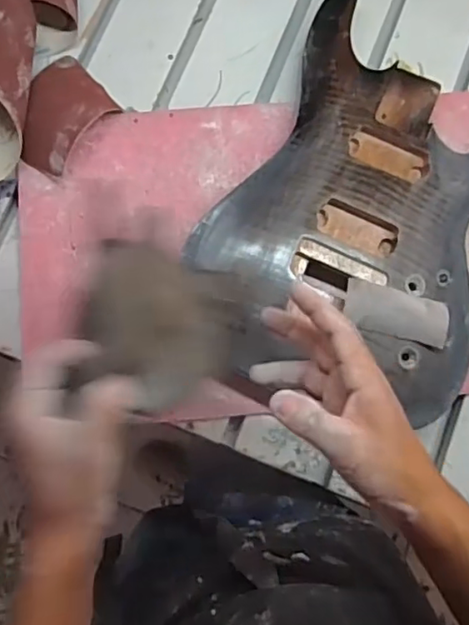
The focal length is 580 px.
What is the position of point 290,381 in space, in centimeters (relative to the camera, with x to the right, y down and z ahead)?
(4.0, 4.9, 44.5)

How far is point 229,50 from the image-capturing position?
655 millimetres

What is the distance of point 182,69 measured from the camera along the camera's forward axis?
649mm

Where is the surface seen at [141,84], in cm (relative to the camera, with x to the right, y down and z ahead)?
(-10.9, -26.3, 64.1)

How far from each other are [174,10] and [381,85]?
25.7cm

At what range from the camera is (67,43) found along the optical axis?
0.635 m

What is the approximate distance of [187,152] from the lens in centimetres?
62.6

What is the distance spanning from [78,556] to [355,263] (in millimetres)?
370

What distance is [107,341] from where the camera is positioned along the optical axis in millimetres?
384

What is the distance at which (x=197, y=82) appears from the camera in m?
0.649

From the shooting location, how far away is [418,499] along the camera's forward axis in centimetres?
37.8

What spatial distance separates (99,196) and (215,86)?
187 mm

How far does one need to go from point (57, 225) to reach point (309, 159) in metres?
0.274

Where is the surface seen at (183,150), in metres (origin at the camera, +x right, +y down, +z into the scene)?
(-0.058, -0.181, 0.626)

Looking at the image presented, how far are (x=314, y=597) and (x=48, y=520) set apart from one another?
7.81 inches

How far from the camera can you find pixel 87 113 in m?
0.586

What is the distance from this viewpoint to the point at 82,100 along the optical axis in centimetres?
59.8

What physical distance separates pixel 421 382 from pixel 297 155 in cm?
25.8
